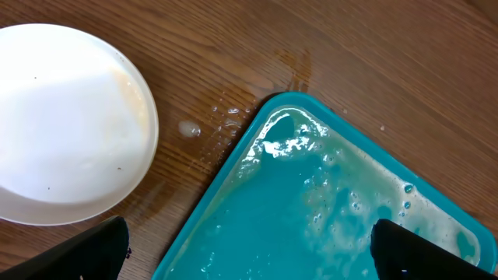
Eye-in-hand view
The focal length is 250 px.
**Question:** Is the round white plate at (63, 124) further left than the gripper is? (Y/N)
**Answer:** Y.

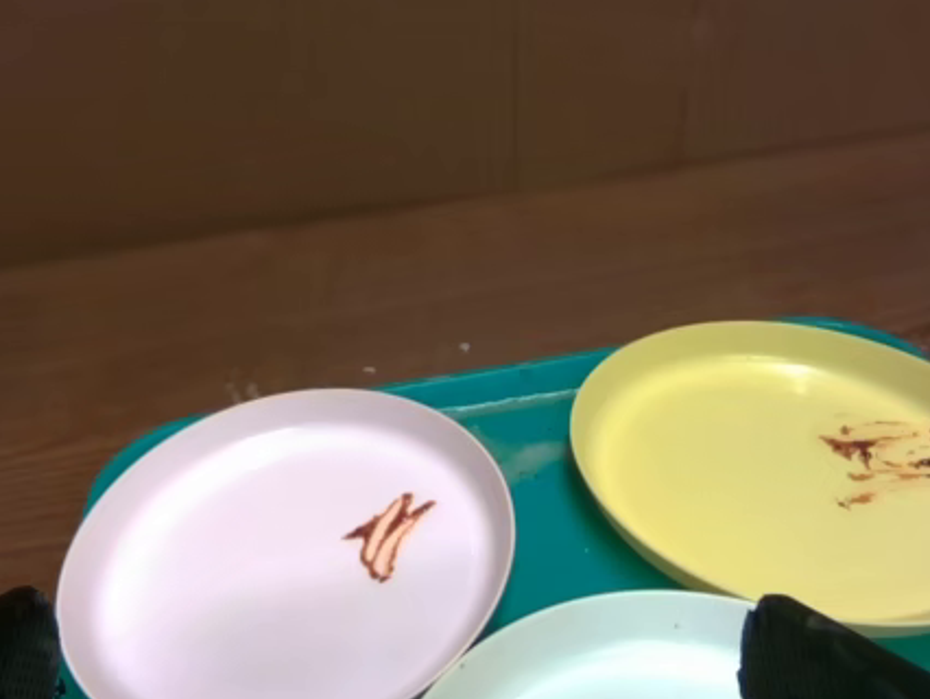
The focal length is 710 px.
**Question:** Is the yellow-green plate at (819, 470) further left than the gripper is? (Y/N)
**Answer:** N.

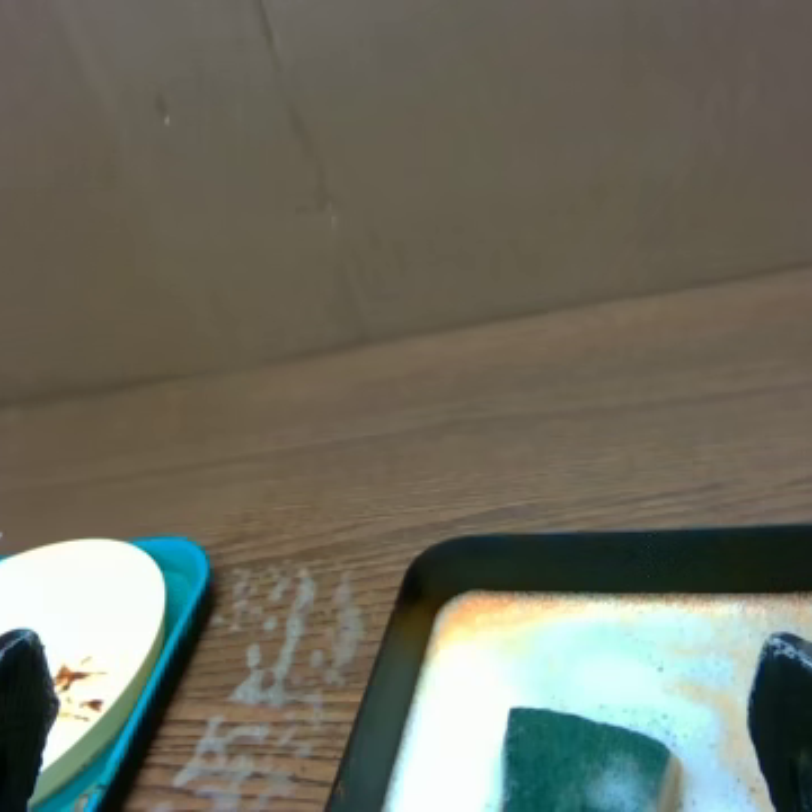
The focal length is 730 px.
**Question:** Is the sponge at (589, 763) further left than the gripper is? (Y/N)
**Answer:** N.

